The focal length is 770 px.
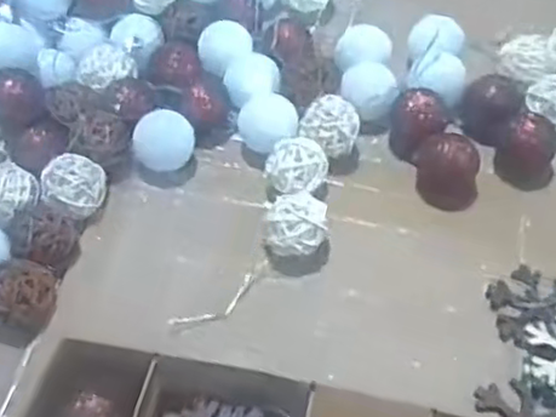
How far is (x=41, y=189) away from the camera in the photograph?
1.510 feet

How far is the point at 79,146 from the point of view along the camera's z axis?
479 mm

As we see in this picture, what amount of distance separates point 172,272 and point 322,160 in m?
0.114

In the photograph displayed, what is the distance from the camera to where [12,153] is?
488 millimetres

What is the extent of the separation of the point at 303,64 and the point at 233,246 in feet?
0.422

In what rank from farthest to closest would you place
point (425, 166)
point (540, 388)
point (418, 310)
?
point (425, 166), point (418, 310), point (540, 388)

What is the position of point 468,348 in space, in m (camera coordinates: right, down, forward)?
(0.104, 0.076, 0.428)

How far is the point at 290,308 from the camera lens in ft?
1.452

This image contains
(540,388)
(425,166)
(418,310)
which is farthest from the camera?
(425,166)

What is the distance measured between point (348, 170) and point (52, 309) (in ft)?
0.676

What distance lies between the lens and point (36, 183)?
1.529 feet

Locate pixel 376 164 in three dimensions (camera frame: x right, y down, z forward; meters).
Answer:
(0.064, -0.029, 0.512)

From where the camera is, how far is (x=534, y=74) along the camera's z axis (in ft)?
1.709

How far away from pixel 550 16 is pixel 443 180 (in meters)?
0.205

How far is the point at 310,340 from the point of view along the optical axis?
1.411ft

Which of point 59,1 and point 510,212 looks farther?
point 59,1

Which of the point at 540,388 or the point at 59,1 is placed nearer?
the point at 540,388

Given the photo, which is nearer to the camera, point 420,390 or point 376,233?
point 420,390

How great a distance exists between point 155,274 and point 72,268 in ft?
0.165

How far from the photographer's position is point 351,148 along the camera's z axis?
493mm

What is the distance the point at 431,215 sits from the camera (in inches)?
19.30

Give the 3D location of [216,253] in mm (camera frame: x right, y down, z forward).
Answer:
(-37, 27, 459)

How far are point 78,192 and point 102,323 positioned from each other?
8.5cm
